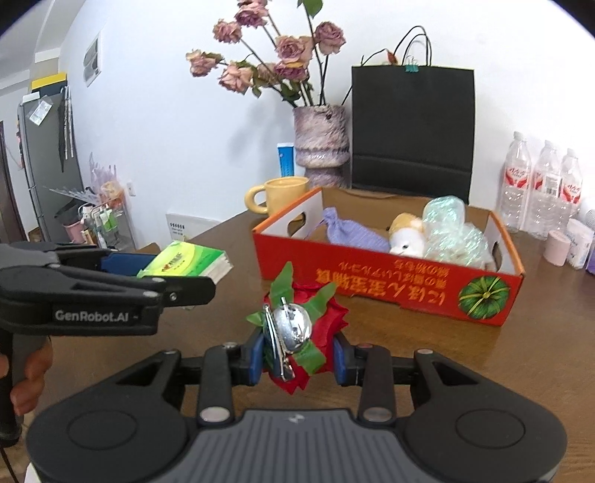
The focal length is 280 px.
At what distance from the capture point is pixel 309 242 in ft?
1.03

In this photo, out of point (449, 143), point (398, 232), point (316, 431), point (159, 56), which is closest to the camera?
point (316, 431)

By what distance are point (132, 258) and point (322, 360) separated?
0.17 meters

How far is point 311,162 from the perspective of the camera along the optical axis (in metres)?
0.60

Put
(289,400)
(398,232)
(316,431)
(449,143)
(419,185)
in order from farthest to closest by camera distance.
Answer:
(419,185) → (449,143) → (398,232) → (289,400) → (316,431)

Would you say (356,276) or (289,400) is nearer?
(289,400)

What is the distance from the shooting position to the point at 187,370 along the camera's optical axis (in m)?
0.09

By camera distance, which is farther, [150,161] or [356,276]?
[150,161]

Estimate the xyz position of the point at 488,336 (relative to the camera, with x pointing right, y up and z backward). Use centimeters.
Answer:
(21.3, -7.5, -24.8)

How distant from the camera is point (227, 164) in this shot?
0.91 meters

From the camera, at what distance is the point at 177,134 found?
978 mm

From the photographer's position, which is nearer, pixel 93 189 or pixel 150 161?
pixel 150 161

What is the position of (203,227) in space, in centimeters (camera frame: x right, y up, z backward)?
(-40.3, 17.5, -113.3)

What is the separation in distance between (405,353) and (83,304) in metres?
0.26

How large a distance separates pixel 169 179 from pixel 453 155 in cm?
115.4

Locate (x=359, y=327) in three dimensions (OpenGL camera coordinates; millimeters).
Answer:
(66, -63, -287)

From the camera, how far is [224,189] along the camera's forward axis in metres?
0.97

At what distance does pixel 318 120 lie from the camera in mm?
544

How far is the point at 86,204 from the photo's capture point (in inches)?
56.68

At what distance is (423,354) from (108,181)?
1981mm

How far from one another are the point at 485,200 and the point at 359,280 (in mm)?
463

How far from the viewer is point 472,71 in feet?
1.03

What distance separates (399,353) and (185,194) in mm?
1129
